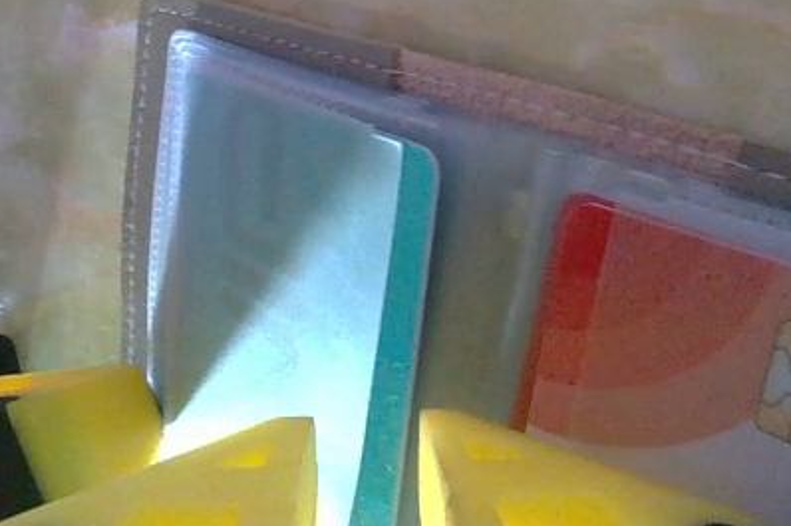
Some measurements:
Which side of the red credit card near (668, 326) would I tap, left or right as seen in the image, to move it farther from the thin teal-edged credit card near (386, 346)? left
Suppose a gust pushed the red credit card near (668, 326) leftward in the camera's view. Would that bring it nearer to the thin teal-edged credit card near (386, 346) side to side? yes
